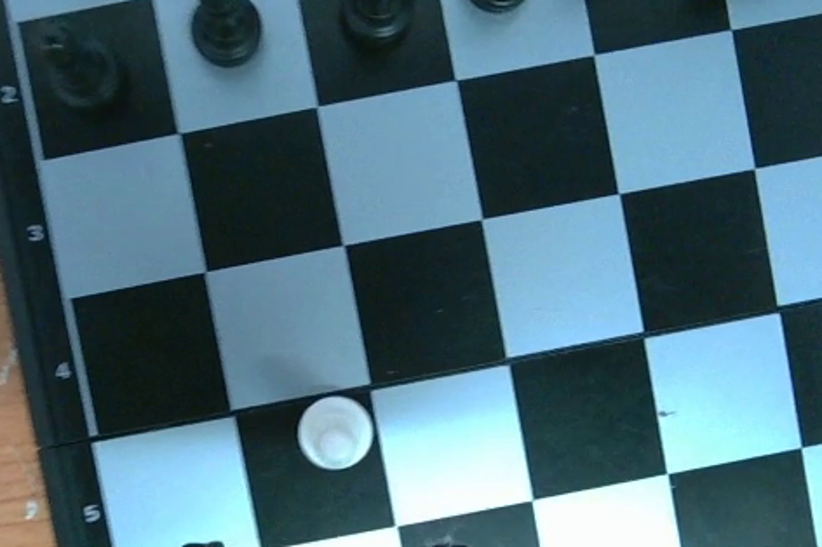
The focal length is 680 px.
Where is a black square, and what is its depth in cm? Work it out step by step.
Position in the image: (533, 119)
Edges: (526, 71), (551, 204)
Size in pixels = √((551 − 526)² + (204 − 71)²) = 135 px
Physical size ≈ 3.0 cm
Distance = focal length × physical size ÷ size in pixels = 680 × 3.0 ÷ 135 = 15.1 cm
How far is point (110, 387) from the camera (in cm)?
15.4
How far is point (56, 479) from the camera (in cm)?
15.5
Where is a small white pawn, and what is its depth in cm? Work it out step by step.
Position in the image: (336, 427)
Edges: (309, 406), (362, 459)
Size in pixels = √((362 − 309)² + (459 − 406)²) = 75 px
Physical size ≈ 1.6 cm
Distance = focal length × physical size ÷ size in pixels = 680 × 1.6 ÷ 75 = 14.5 cm
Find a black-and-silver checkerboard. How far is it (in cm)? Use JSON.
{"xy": [572, 230], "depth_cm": 15.3}
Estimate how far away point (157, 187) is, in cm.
15.3
